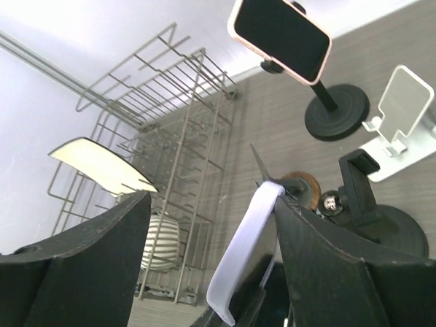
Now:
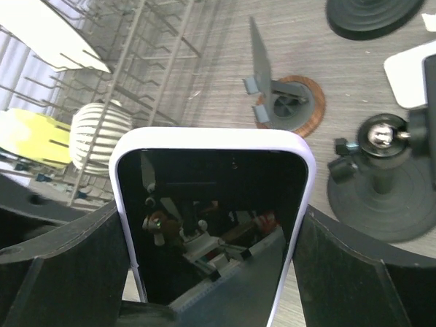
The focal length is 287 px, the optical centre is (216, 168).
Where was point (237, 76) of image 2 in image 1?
[252, 179]
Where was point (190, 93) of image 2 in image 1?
[219, 198]
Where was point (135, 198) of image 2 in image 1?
moved
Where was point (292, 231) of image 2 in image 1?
moved
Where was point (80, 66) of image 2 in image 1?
[135, 191]
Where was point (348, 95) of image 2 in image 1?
[335, 179]
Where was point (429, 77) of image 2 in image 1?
[341, 168]
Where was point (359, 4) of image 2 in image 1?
[325, 119]
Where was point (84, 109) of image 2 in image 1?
hidden
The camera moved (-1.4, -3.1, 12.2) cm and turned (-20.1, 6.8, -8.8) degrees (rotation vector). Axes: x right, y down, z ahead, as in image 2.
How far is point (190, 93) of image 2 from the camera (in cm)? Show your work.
Same point in image 1: (219, 198)
Lens distortion: small
Corrected for the turn = (219, 198) rotated by (20.1, -6.8, 8.8) degrees = (187, 93)
Parallax in x = 187 - 190 = -3 px, too small to triangulate
Depth ~ 47.2 cm
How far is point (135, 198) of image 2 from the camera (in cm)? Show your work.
Same point in image 1: it moved, so can't triangulate
Depth ~ 11.3 cm
